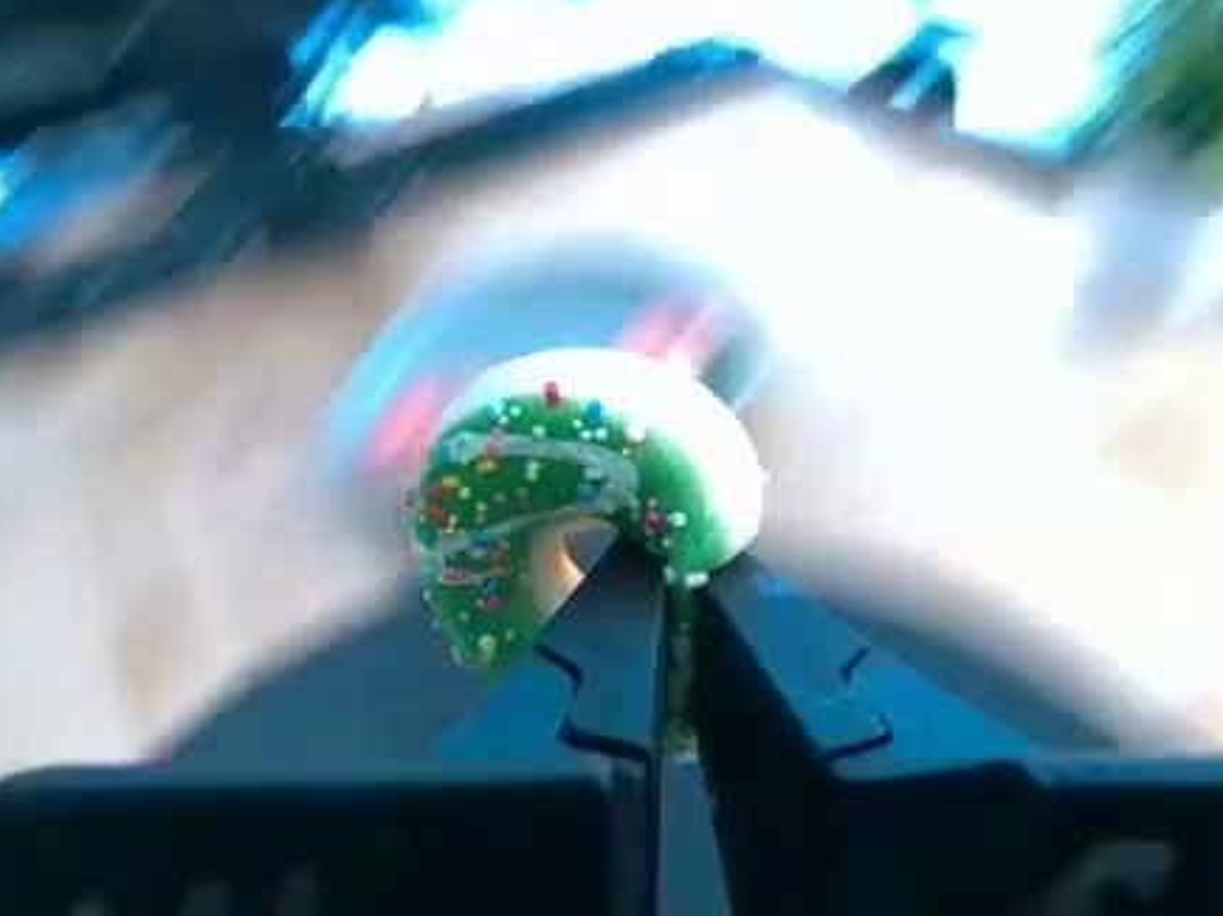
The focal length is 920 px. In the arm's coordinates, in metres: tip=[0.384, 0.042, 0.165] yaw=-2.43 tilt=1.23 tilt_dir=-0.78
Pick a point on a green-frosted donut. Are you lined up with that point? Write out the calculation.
Green-frosted donut: at (565, 491)
Where the gripper would land, going straight down: (684, 568)
Gap right in the picture ≈ -0.011 m
Gap up in the picture ≈ -0.001 m
Picture right, in the arm's axes = (cos(yaw), sin(yaw)) = (cos(-2.43), sin(-2.43)) = (-0.757, -0.653)
Picture up, in the arm's axes = (-sin(yaw), cos(yaw)) = (0.653, -0.757)
Move = gap right × picture right + gap up × picture up = -0.011 × (-0.757, -0.653) + (-0.001) × (0.653, -0.757) = (0.008, 0.008) m
Goal = tip + move = (0.384, 0.042) + (0.008, 0.008) = (0.392, 0.050) m
Length of the move = √(0.008² + 0.008²) = 0.011 m
Lined up (within 0.02 m)? 0.011 < 0.02, so yes
